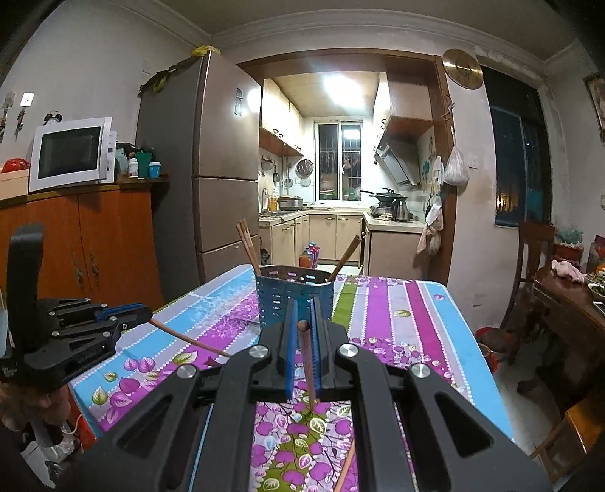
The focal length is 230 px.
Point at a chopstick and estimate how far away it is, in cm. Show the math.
Pixel: (356, 241)
Edge pixels: (329, 281), (359, 236)
Apparent span = sqrt((359 - 329)**2 + (281 - 236)**2) = 54 px
Actual span ~ 9.1 cm
Depth = focal length * actual span / apparent span = 230 * 9.1 / 54 = 38.8 cm
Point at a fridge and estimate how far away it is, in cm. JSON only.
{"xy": [200, 123], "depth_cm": 86.8}
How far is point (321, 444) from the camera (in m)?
0.213
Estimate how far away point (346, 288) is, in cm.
69.6
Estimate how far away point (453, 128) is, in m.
1.158
